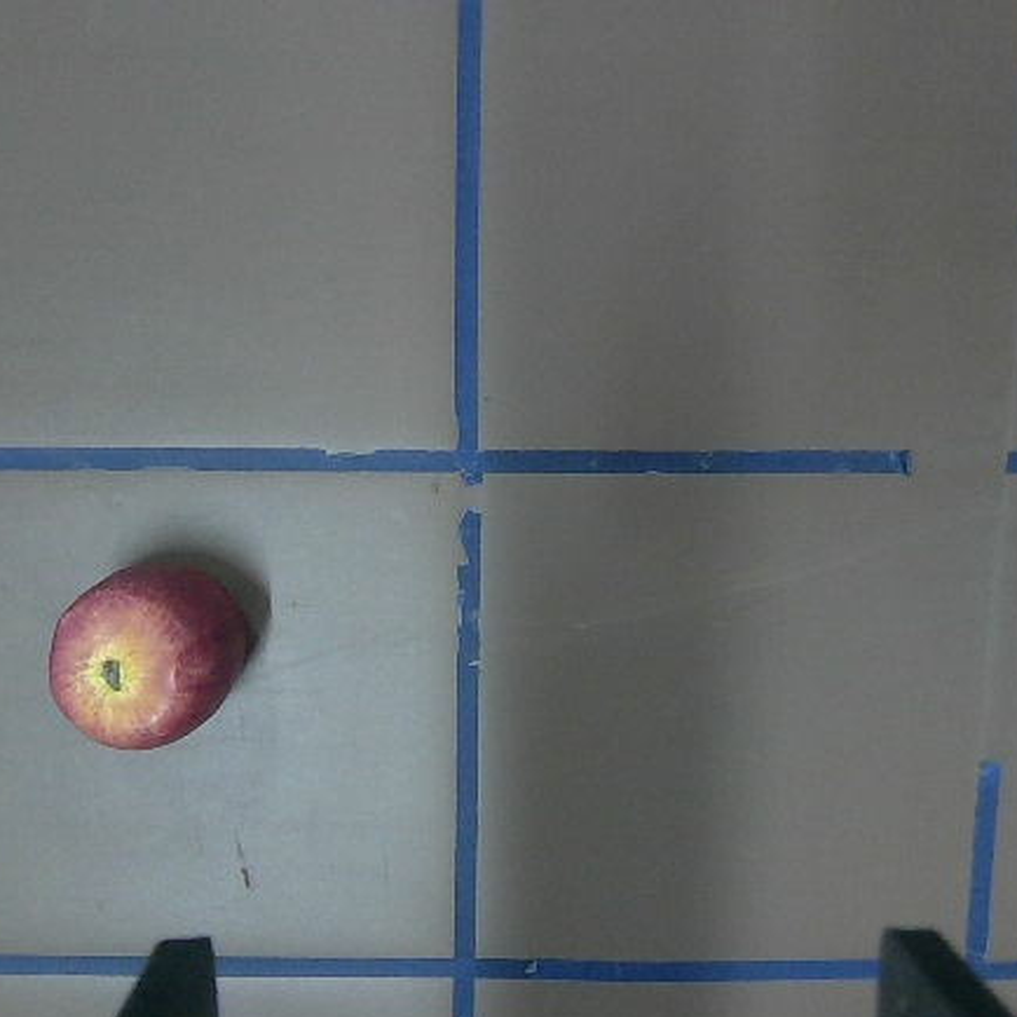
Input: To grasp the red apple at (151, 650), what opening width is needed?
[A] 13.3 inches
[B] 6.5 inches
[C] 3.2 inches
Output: C
